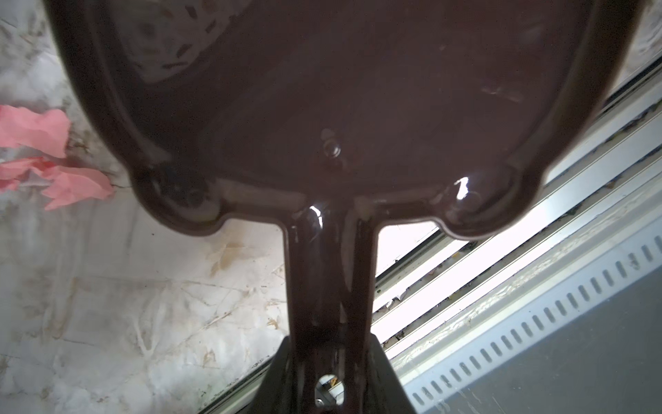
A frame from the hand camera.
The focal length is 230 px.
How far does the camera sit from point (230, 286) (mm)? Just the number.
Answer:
219
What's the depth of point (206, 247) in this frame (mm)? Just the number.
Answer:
212
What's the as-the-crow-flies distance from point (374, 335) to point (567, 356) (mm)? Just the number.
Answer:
266
